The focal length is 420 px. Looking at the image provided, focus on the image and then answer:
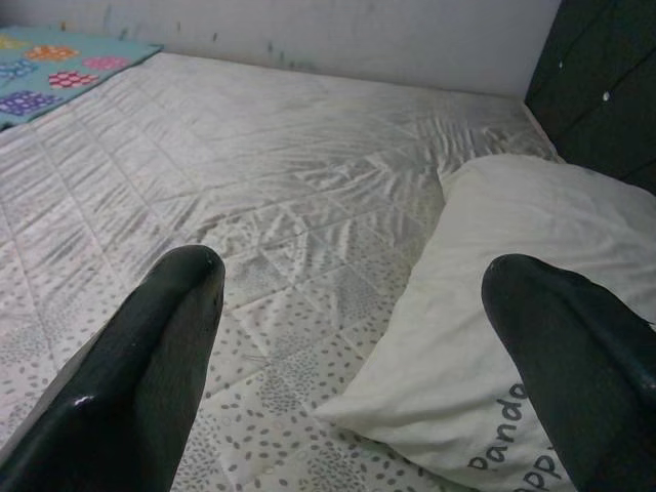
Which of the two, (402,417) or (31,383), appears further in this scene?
(31,383)

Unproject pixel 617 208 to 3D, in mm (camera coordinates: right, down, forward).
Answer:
(366, -50, 533)

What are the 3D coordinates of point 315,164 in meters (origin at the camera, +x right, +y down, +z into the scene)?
(-0.039, -0.176, 0.880)

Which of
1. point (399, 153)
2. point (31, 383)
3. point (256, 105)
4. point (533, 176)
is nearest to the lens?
point (31, 383)

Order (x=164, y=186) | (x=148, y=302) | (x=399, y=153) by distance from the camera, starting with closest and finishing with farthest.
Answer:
(x=148, y=302) < (x=164, y=186) < (x=399, y=153)

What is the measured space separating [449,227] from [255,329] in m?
0.29

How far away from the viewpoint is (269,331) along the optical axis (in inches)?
20.58

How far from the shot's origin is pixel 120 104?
3.300ft

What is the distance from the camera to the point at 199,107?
3.418 feet

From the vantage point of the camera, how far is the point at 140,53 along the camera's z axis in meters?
1.29

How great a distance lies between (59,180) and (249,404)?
56.5 centimetres

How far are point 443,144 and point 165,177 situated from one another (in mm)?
648

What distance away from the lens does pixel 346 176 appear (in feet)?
2.80

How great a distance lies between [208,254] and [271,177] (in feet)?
2.42

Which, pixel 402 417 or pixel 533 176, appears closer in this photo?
pixel 402 417

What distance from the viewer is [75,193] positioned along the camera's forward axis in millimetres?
703

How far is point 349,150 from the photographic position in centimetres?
94.8

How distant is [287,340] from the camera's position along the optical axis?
1.688 ft

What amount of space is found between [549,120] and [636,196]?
588mm

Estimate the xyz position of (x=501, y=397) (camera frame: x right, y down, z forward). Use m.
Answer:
(0.143, 0.128, 0.354)

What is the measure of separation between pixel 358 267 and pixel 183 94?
76.9cm

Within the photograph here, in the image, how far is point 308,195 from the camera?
0.78 metres

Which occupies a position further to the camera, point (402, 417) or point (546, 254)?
point (546, 254)
